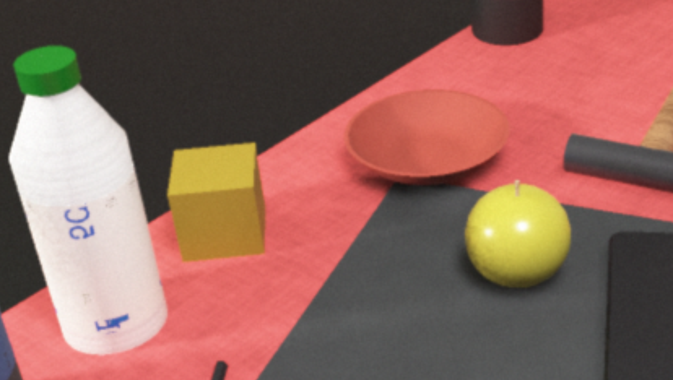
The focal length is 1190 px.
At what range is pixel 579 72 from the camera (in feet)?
2.986

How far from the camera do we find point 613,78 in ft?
2.942

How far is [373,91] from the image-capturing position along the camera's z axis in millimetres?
915

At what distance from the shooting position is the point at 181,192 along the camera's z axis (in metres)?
0.730

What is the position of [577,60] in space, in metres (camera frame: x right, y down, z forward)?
(0.190, -0.102, 0.925)

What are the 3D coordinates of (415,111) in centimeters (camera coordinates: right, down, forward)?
(5.7, -5.7, 85.6)

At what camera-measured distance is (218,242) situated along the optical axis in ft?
2.457

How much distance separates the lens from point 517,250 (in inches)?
26.18

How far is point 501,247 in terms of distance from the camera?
0.668 metres

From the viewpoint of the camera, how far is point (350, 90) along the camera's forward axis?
8.708 ft

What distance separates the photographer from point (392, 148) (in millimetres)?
836
